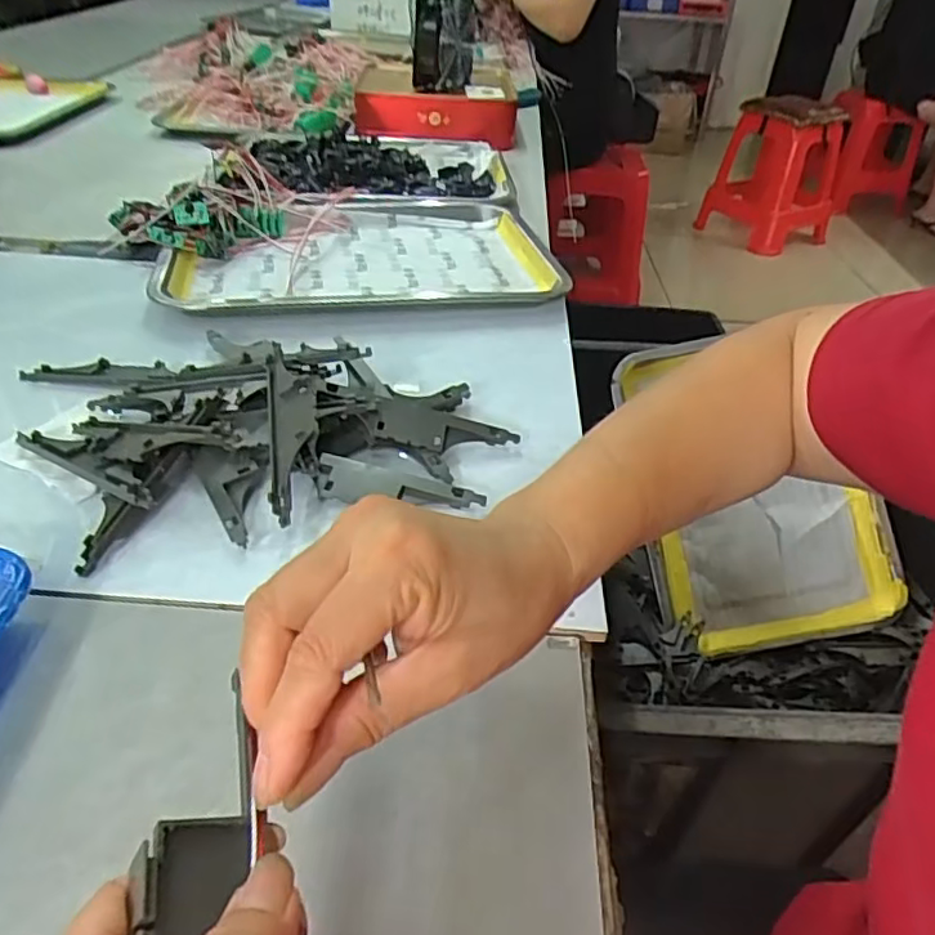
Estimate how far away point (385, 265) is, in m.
0.68
